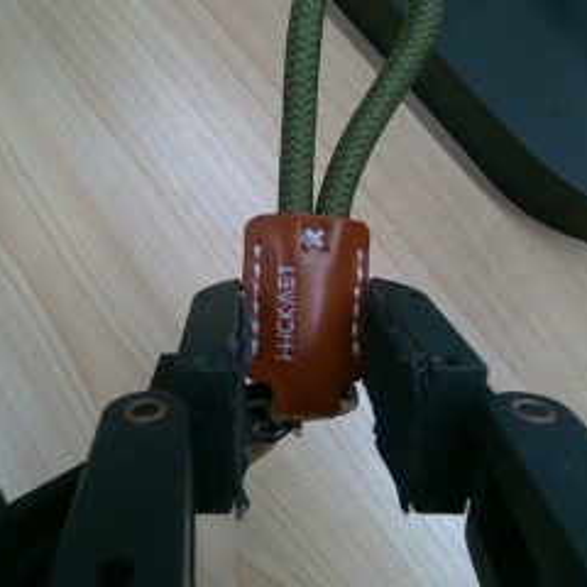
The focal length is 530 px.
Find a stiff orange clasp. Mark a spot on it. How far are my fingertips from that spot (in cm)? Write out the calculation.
Where the fingertips would meet: at (302, 334), depth ≈ 11.2 cm
Stiff orange clasp: at (306, 250), depth ≈ 9.7 cm
Forward = object depth - fingertip depth = 9.7 - 11.2 = -1.5 cm
Right of the fingertips ≈ 0.0 cm
Down from the fingertips ≈ -1.6 cm
Straight-line distance = sqrt(forward^2 + right^2 + down^2) = sqrt((-1.5)^2 + 0.0^2 + (-1.6)^2) = 2.2 cm
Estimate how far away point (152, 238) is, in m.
0.225
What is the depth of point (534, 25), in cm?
26.2
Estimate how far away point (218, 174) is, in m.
0.235
